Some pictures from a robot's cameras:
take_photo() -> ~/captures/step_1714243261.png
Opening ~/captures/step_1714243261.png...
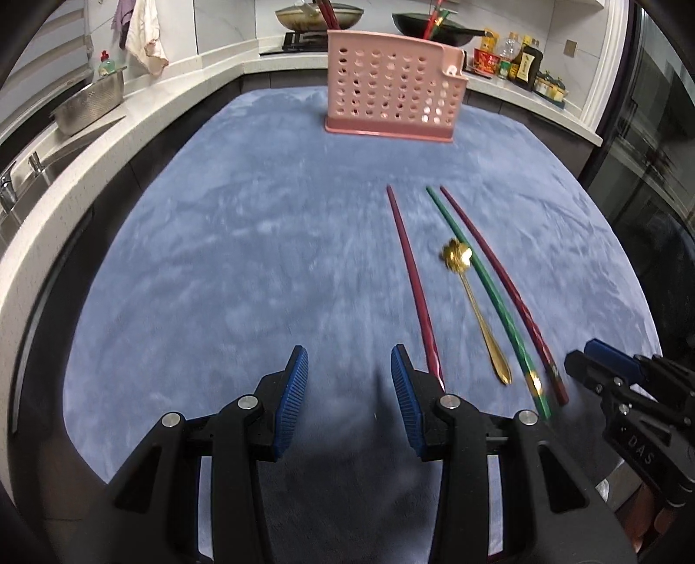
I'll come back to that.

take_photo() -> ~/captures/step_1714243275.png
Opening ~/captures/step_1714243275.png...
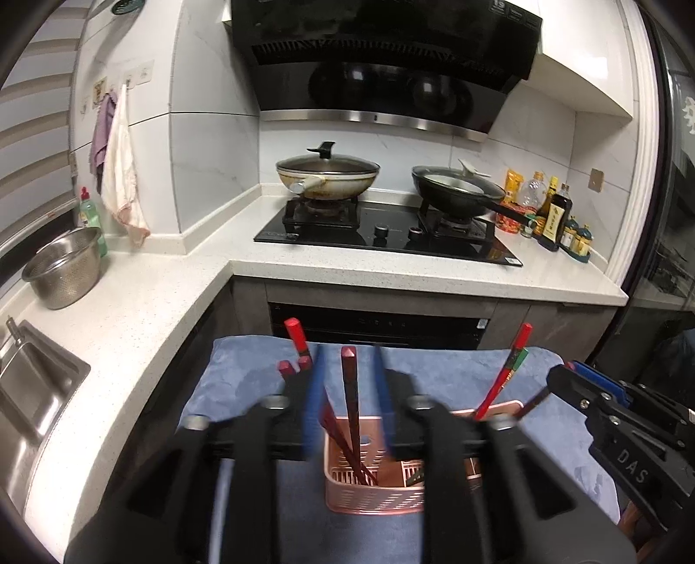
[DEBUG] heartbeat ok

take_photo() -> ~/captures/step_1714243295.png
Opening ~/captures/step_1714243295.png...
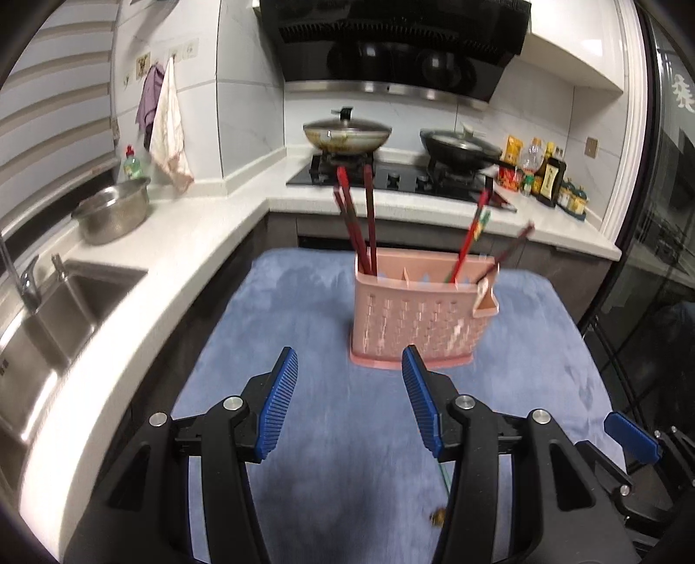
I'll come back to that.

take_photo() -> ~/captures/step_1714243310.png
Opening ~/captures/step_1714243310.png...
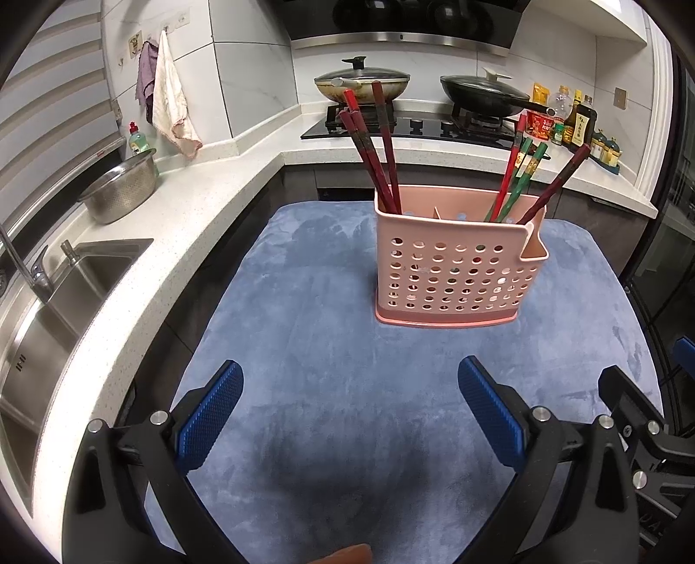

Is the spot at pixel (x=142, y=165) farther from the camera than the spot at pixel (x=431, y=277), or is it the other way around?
The spot at pixel (x=142, y=165).

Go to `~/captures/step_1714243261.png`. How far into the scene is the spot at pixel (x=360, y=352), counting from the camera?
16.2 cm.

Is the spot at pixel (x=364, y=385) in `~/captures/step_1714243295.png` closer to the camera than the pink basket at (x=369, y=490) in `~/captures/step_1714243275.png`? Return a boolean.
False

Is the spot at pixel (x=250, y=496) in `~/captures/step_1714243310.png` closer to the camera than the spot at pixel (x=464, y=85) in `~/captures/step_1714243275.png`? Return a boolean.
True

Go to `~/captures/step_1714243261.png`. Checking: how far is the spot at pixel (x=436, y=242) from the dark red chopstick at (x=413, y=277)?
4.7 cm.

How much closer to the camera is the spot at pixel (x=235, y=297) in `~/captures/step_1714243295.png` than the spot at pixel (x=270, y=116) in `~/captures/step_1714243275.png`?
40.0 cm.

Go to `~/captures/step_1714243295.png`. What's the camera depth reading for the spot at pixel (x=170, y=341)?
36.5 cm.

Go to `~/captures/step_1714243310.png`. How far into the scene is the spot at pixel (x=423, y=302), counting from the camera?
27.9 cm.

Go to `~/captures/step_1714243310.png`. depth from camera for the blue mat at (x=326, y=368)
27.9 cm.

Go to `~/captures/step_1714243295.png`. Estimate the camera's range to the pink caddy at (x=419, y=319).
29.9 cm.

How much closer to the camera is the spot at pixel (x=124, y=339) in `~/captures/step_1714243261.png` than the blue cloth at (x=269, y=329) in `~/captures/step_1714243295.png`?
25.1 cm.

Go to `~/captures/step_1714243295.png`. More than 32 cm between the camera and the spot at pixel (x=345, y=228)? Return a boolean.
True

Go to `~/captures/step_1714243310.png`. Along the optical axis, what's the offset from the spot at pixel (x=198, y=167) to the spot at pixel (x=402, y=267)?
-39.6 cm.

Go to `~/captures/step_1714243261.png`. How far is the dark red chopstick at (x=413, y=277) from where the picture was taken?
19.3 cm.

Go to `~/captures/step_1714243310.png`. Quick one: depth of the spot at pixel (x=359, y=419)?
23.7 cm.

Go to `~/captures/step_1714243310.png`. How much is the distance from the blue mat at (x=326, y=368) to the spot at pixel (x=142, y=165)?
66.1 cm.

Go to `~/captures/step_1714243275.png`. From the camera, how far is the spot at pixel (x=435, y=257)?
65.6 cm.

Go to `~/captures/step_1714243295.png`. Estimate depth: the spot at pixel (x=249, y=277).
50.2 cm.

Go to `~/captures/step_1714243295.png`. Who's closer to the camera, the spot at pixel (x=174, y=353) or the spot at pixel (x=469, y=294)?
The spot at pixel (x=469, y=294).

